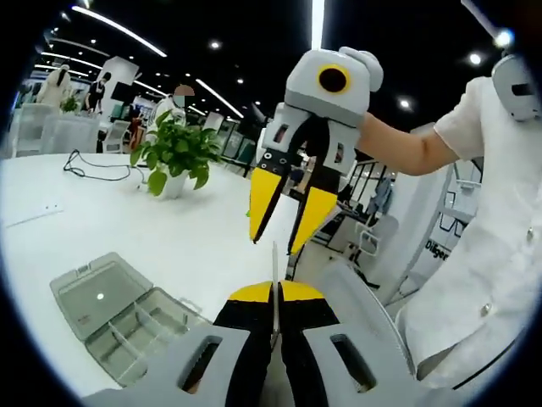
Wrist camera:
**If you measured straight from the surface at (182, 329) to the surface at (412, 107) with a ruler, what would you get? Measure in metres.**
3.66 meters

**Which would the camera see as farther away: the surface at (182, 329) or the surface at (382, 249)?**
the surface at (382, 249)

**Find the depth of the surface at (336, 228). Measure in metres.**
2.95 meters

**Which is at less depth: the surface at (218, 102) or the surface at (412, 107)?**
the surface at (412, 107)

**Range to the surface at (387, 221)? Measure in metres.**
2.22 meters

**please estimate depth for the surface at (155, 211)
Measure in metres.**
0.46 meters

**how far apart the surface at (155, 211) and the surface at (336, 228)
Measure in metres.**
2.91 meters

